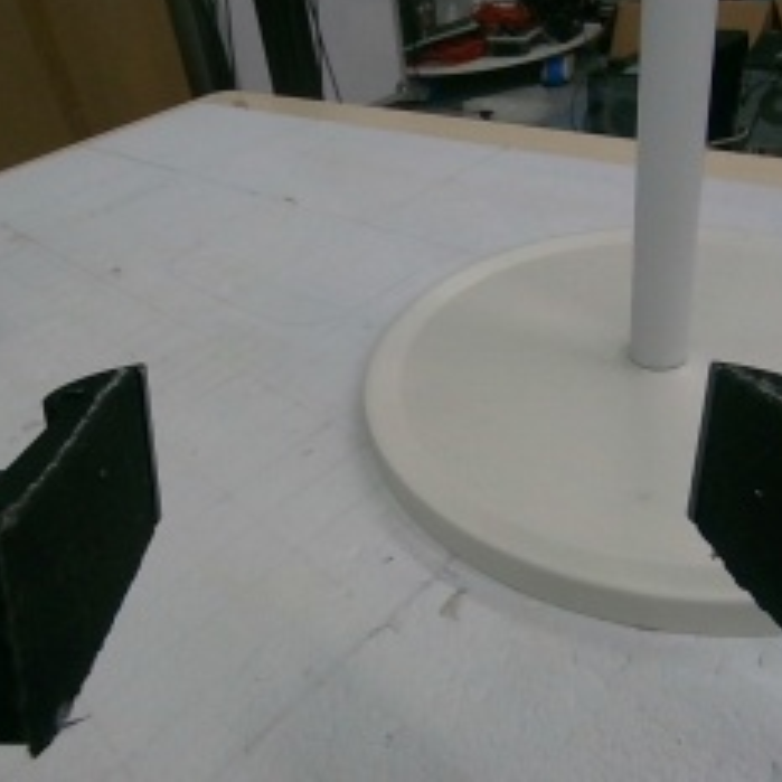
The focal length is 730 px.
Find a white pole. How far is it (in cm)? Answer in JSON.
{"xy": [672, 216], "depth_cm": 21.7}
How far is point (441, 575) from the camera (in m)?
0.205
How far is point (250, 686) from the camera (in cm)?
18.7
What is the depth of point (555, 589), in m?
0.188
